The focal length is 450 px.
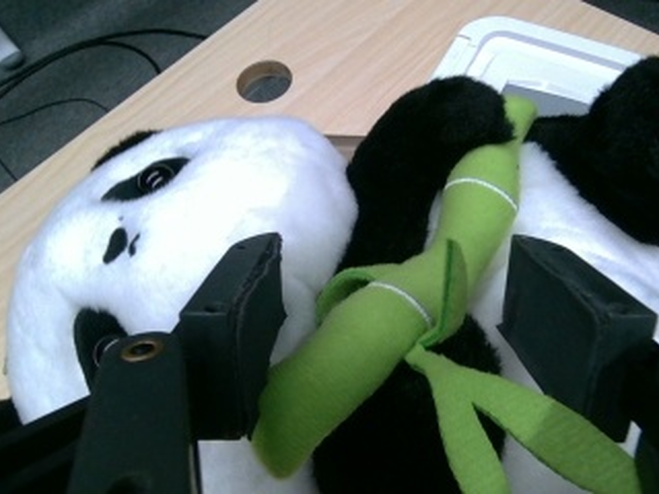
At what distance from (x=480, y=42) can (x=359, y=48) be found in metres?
0.106

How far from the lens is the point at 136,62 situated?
135.4 centimetres

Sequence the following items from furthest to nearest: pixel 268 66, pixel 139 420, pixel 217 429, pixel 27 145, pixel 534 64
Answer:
pixel 27 145
pixel 268 66
pixel 534 64
pixel 217 429
pixel 139 420

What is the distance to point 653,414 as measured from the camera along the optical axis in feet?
0.199

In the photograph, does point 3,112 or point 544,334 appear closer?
point 544,334

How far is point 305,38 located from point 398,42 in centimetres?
8.6

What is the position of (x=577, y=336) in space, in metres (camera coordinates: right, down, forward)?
(0.041, 0.015, 0.071)

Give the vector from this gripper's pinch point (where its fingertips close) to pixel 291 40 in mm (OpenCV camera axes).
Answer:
(-52, -198, 301)

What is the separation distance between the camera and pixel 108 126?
39.5cm

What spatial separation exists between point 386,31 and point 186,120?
0.195 metres

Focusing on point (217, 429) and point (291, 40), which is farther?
point (291, 40)

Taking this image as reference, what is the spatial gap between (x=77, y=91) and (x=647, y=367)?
5.123 feet

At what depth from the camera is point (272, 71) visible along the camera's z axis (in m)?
0.411

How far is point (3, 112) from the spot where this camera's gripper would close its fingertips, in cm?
159.6

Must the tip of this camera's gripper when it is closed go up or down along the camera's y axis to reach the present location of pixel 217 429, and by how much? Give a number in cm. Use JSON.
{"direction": "down", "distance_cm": 2.4}

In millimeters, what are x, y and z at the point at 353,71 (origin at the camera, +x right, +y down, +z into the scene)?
(21, -154, 387)

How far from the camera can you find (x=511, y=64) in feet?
1.200

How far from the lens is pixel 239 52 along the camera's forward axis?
1.359 feet

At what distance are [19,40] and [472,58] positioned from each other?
1.630m

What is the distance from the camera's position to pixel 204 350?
0.072m

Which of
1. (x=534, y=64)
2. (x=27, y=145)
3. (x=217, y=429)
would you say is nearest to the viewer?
(x=217, y=429)

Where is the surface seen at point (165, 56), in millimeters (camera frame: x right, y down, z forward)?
(-488, -570, 1354)

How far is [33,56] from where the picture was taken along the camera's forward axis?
1417 mm

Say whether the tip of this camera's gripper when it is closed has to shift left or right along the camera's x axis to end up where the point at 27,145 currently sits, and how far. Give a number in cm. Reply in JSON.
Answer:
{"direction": "left", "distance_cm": 84.4}

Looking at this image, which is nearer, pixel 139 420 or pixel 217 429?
pixel 139 420

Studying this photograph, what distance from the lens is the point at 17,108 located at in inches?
52.30

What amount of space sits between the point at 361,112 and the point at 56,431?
338 mm
